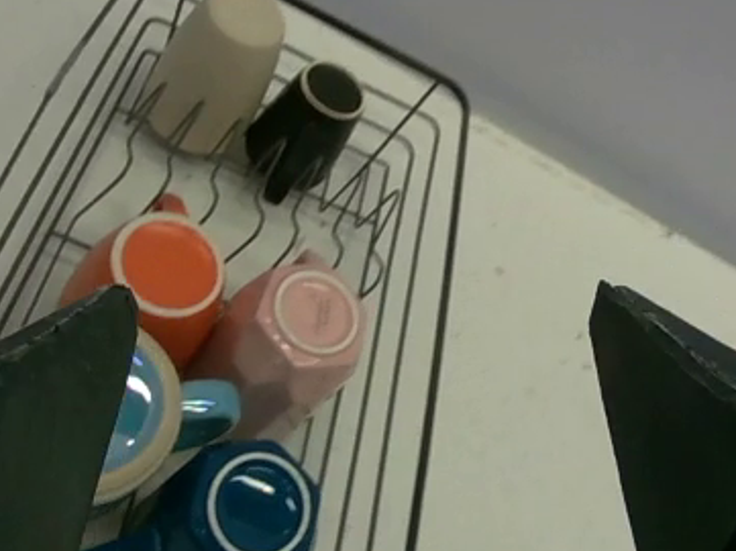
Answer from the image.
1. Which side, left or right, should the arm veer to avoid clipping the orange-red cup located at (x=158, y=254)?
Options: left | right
right
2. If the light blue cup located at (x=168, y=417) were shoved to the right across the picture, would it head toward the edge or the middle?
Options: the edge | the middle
the middle
